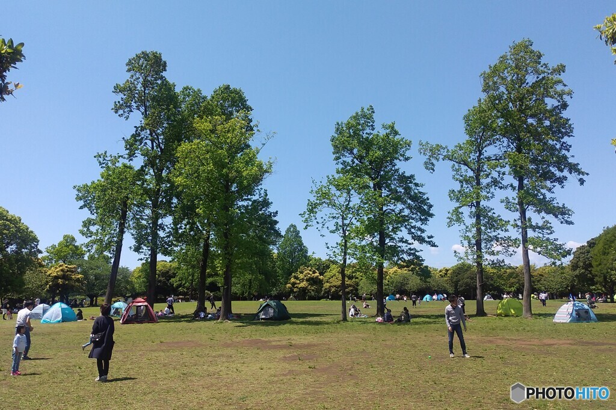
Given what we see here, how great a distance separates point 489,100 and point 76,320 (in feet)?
131

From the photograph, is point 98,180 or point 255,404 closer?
point 255,404

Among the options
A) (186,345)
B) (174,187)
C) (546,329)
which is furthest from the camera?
(174,187)

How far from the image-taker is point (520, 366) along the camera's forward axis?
12859 millimetres

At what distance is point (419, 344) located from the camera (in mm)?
18500

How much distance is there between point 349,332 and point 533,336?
950 cm

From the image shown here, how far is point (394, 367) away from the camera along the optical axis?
43.2 feet

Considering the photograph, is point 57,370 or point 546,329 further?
point 546,329

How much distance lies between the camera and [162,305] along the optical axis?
221 feet

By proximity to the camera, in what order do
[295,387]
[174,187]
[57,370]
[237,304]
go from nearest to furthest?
[295,387] < [57,370] < [174,187] < [237,304]

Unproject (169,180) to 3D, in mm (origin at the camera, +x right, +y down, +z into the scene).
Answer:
(-12914, -2335, 38438)

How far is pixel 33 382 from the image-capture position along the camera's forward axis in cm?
1163

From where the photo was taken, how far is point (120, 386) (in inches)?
432

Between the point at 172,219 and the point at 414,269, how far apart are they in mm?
22647

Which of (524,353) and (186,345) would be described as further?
(186,345)

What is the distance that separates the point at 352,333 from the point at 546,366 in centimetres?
1184

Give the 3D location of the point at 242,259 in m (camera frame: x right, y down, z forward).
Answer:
(-5.08, 4.24, 32.00)

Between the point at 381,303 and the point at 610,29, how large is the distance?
3087 cm

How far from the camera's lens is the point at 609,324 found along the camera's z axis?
25.9m

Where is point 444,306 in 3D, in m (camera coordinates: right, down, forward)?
(19.74, 14.68, 59.53)

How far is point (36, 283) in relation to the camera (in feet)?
218

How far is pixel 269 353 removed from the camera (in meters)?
16.5

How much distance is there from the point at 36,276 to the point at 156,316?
150ft
